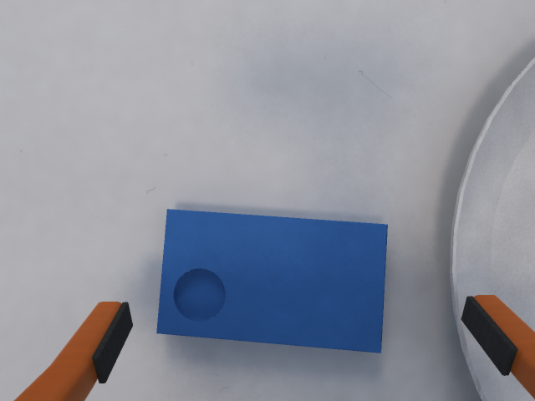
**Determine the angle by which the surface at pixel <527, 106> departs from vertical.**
about 65°

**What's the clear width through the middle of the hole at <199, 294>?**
about 2 centimeters

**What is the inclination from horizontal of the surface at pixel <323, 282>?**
about 0°

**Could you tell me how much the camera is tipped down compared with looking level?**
about 86°

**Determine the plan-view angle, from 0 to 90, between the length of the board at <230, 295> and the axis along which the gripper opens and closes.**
about 5°

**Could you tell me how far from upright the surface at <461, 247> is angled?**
about 56°

